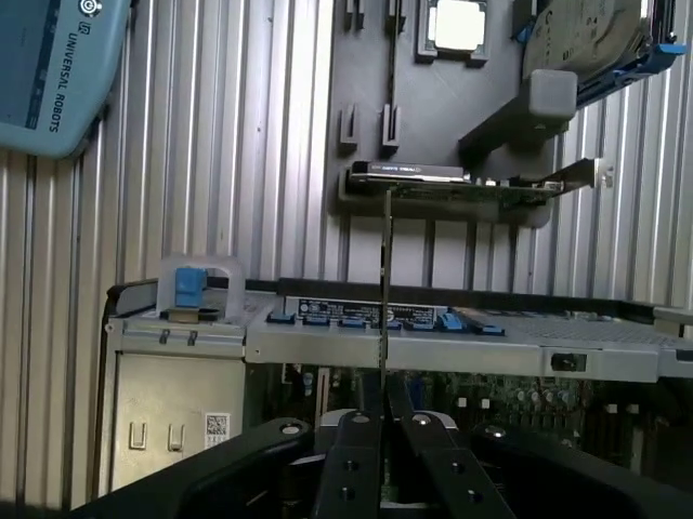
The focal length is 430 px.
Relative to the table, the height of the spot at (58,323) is 0.0 cm.
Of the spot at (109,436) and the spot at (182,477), the spot at (182,477) is higher.
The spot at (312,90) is 0.0 cm above the table.
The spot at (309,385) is 2.2 cm above the table.
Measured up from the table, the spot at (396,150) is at 2.0 cm.
